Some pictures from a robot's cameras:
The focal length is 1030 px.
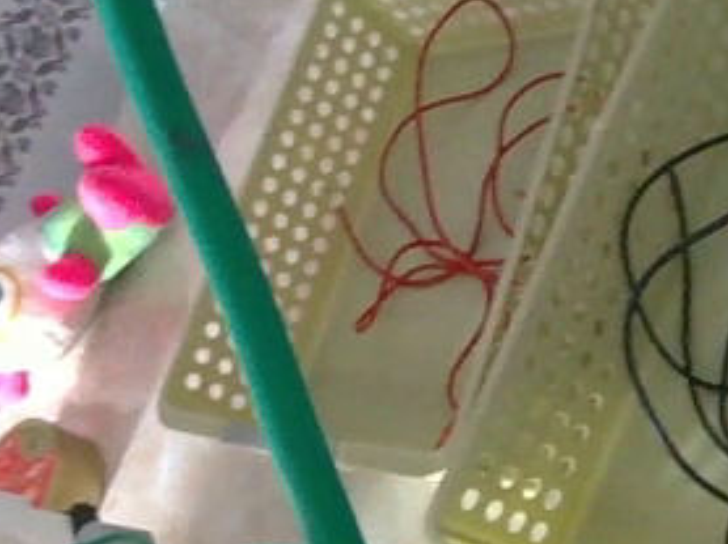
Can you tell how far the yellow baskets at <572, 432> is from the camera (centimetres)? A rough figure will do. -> about 43 centimetres
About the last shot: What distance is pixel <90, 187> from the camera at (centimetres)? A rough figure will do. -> about 71 centimetres
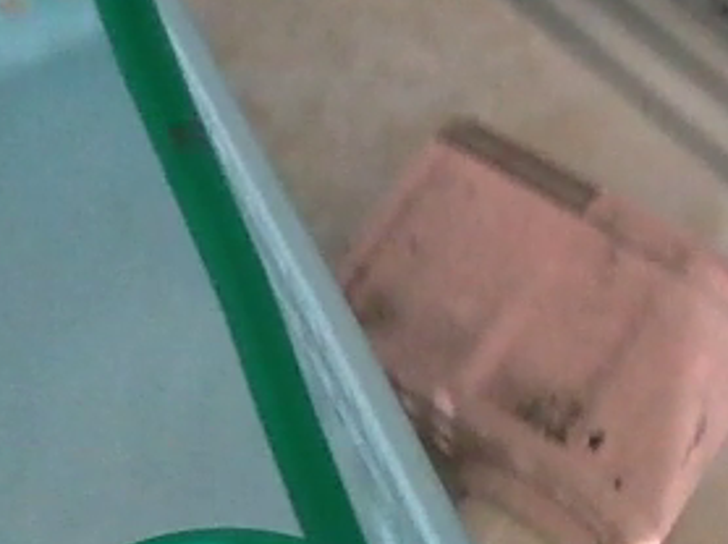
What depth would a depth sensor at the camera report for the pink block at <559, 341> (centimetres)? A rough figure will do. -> about 20 centimetres
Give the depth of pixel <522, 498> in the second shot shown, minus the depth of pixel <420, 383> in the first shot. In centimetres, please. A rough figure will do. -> -33 centimetres
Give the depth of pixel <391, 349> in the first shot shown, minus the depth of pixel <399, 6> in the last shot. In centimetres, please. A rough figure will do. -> 26 centimetres
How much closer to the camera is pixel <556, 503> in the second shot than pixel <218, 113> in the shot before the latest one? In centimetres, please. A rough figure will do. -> 61 centimetres
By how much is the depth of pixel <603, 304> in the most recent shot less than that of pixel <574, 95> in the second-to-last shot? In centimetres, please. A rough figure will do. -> 25 centimetres
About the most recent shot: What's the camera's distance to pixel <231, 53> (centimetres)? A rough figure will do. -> about 31 centimetres
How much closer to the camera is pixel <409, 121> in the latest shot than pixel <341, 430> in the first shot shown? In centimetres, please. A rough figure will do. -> 27 centimetres
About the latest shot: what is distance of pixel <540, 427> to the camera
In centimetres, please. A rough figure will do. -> about 20 centimetres
